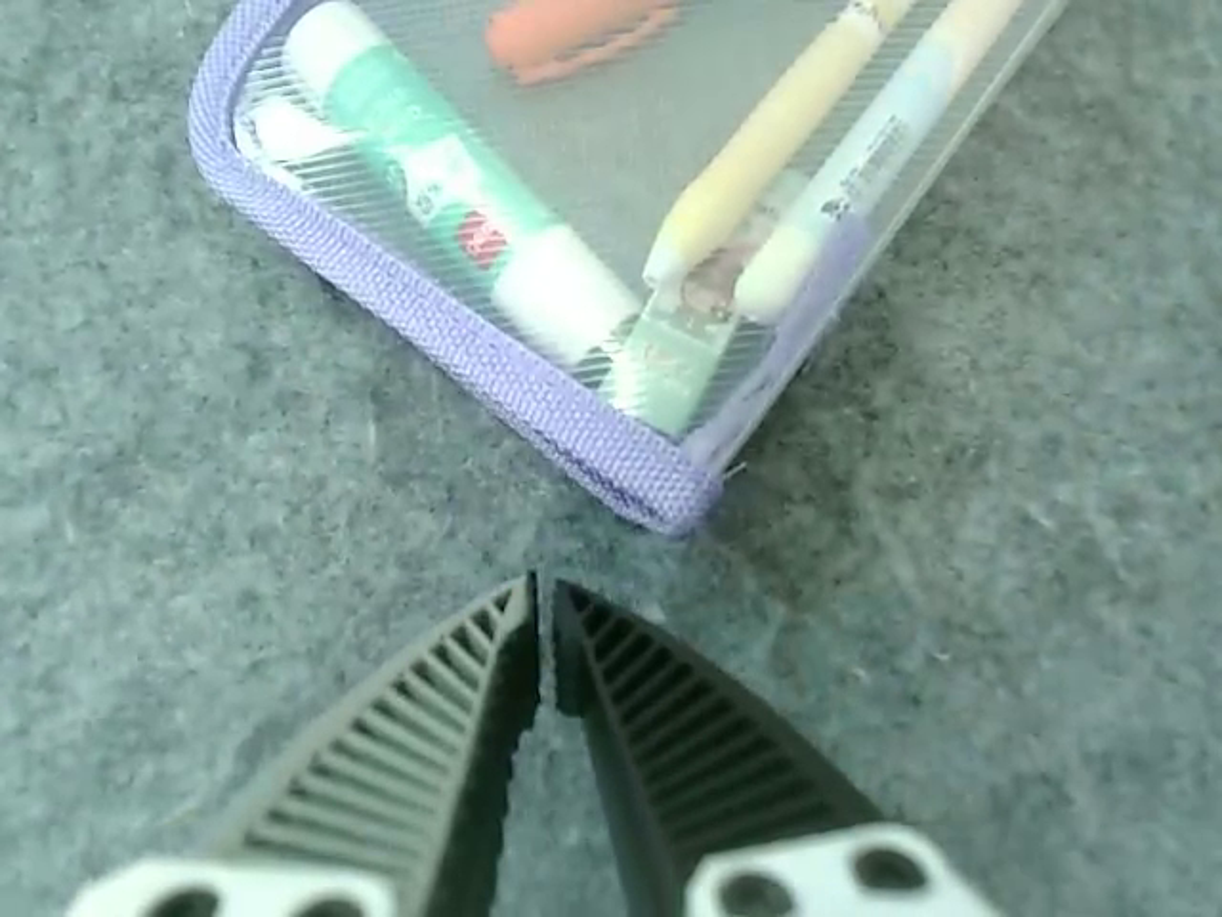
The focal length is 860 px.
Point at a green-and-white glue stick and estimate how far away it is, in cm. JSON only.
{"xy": [562, 297], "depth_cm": 14.6}
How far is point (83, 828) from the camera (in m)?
0.138
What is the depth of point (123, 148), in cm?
17.2
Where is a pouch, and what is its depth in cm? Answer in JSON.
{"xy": [617, 209], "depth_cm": 17.6}
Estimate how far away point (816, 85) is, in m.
0.163
